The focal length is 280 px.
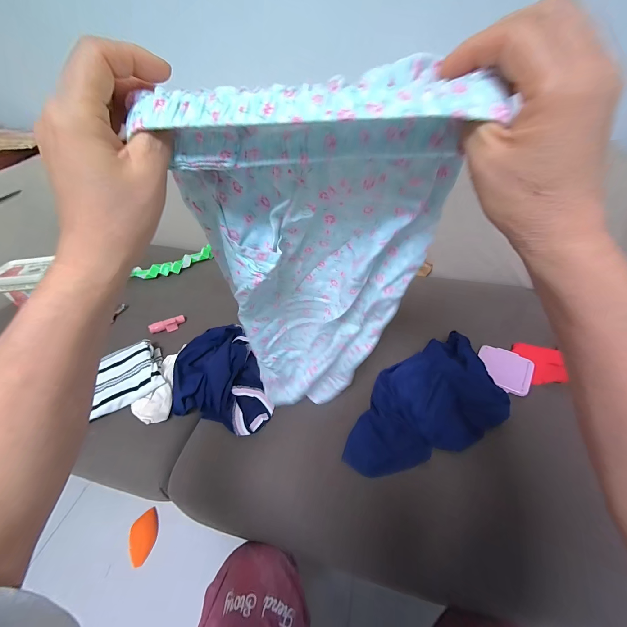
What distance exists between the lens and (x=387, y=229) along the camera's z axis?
265mm

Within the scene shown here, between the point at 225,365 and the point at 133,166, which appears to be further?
the point at 225,365

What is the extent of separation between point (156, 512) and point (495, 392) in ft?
3.078

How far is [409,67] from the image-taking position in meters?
0.165

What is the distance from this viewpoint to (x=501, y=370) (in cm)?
60.5

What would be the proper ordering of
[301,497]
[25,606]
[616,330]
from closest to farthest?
1. [616,330]
2. [25,606]
3. [301,497]

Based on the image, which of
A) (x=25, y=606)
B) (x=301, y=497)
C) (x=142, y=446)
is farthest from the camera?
(x=142, y=446)

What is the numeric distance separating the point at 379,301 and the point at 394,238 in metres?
0.081

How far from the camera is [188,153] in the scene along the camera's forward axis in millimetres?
190

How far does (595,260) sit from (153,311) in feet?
2.997

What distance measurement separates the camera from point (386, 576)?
46.6 cm

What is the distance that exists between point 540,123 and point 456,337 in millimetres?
531

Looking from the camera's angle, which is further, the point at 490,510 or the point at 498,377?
the point at 498,377

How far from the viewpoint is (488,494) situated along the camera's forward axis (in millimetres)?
441

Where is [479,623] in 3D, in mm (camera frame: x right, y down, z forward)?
(243, 453, 412)

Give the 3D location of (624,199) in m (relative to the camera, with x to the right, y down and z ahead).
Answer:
(0.732, -0.267, 0.663)

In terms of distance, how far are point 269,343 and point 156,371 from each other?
0.337 m

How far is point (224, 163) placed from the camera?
0.190m

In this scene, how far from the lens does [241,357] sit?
25.39 inches

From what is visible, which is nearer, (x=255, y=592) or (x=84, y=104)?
(x=84, y=104)

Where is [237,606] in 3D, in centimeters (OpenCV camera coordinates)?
(-11.5, 44.5, 42.9)

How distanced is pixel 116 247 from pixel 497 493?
1.904ft

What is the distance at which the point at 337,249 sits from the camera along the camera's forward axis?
0.322m
